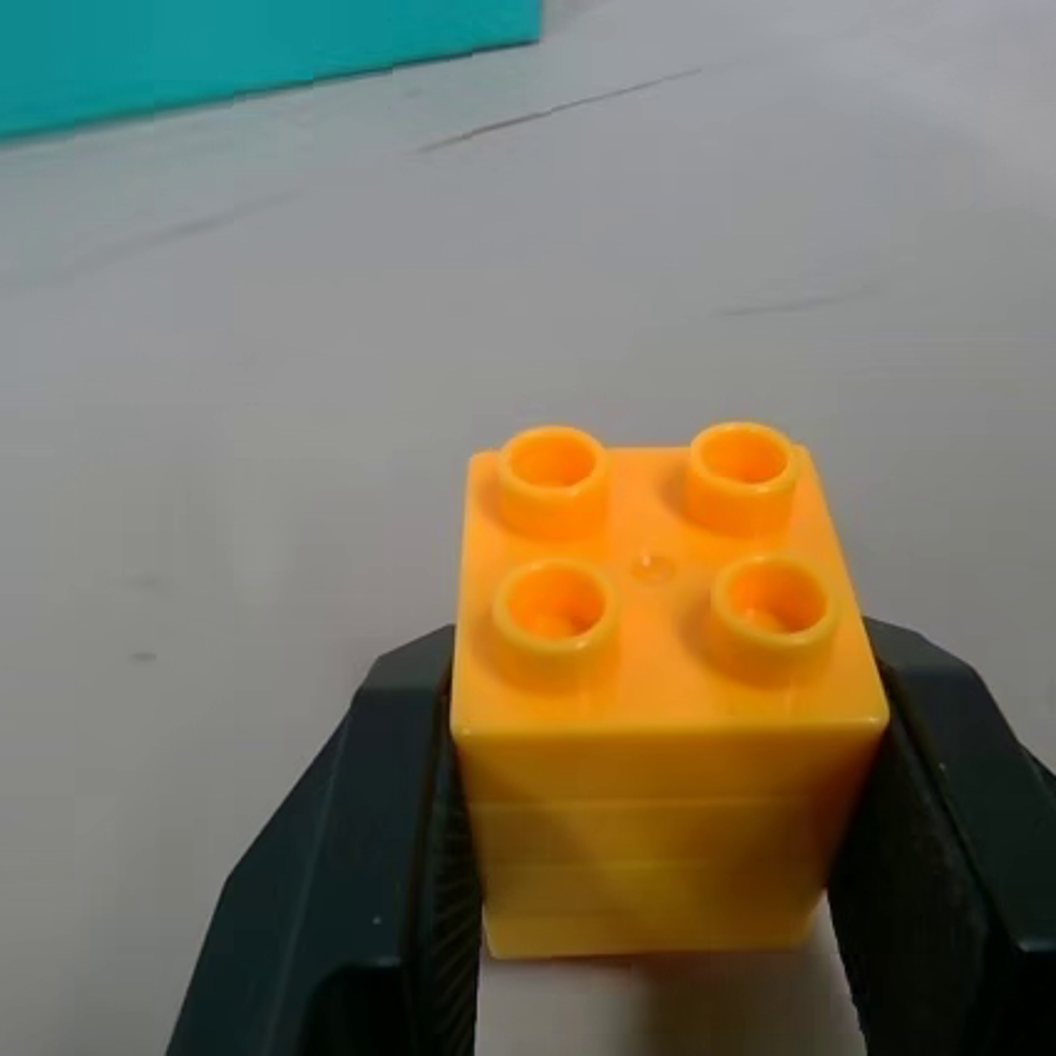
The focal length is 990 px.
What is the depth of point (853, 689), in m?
0.07
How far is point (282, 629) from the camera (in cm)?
13.2
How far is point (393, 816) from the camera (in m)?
0.07
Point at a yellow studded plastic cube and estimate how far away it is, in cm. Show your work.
Location: (669, 709)
Edge pixels: (452, 694), (879, 683)
Span in the image = sqrt((879 - 452)^2 + (694 - 683)^2) = 427 px
Actual span: about 3.2 cm
Depth = focal length * actual span / span in the image = 990 * 3.2 / 427 = 7.4 cm
